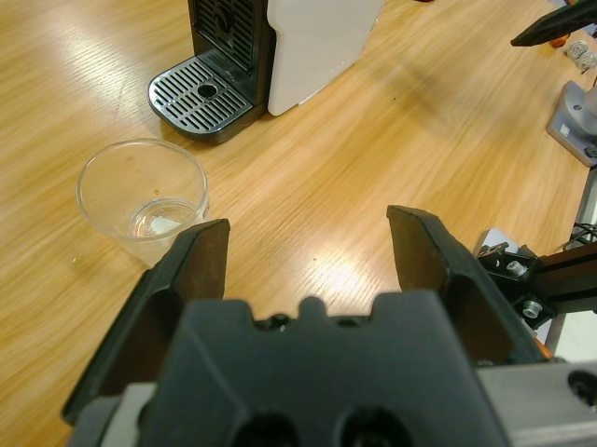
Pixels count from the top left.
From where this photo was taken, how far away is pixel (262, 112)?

Depth: 11.9 inches.

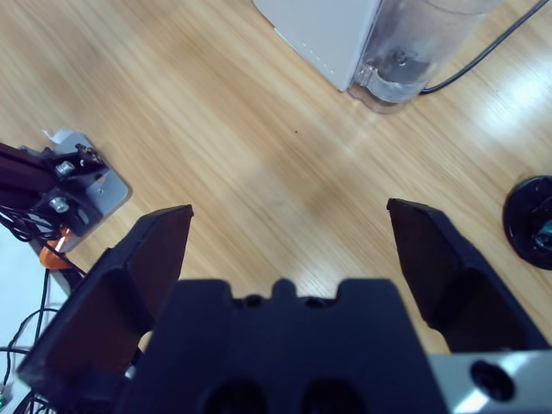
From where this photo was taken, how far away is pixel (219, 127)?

Depth: 12.4 inches.

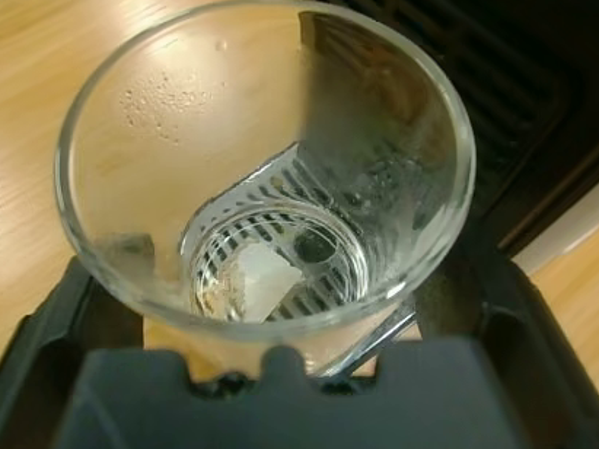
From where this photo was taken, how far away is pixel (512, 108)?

Depth: 3.6 inches.

